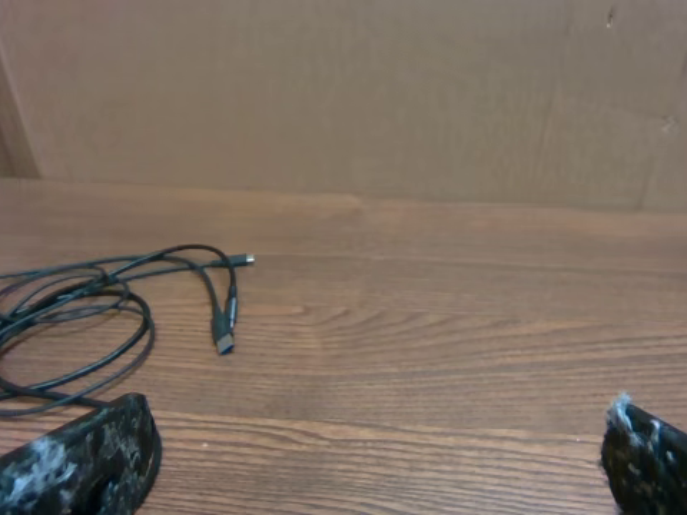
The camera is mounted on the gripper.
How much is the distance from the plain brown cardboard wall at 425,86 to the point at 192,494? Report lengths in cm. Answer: 47.5
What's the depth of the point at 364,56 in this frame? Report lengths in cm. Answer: 54.1
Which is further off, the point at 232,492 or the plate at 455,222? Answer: not visible
